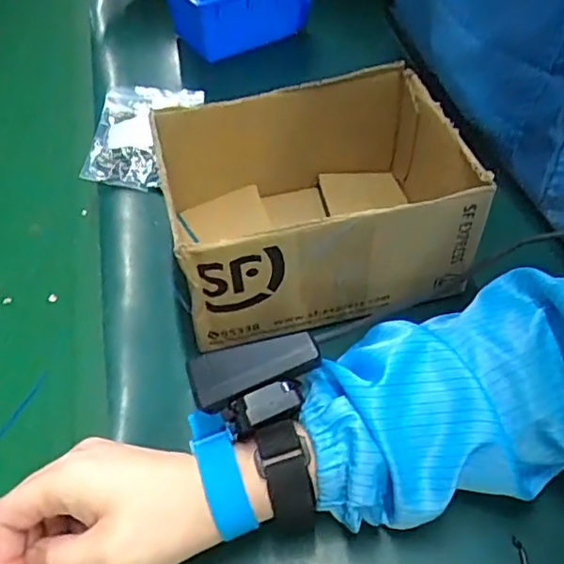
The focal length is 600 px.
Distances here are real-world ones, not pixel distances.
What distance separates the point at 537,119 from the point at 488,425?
29.4cm

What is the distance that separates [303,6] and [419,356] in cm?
49.4

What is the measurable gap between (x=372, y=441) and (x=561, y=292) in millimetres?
123

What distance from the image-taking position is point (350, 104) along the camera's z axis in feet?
1.547

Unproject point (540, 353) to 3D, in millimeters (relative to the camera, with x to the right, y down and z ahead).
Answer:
(134, 37, 311)

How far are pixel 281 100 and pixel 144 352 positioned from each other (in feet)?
0.689

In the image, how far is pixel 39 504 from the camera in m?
0.290

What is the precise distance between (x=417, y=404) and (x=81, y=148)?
0.424m

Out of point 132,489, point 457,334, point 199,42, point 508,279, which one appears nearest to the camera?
point 132,489

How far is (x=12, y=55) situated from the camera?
111.3 centimetres

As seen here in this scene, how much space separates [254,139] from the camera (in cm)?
47.3

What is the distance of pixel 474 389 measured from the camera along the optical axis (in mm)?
306

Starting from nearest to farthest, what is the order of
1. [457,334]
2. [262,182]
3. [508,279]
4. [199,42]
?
[457,334] → [508,279] → [262,182] → [199,42]

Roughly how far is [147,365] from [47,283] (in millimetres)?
132

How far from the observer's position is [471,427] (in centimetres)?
30.1

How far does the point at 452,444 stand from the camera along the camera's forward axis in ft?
0.993

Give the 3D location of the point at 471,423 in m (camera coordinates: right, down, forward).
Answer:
(0.095, 0.071, 0.302)

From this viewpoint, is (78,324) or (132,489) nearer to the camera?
(132,489)

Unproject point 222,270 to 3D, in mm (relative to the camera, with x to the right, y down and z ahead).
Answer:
(-35, -7, 356)

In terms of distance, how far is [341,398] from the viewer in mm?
313

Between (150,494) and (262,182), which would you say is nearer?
(150,494)

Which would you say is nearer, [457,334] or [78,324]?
[457,334]

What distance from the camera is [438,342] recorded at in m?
0.324
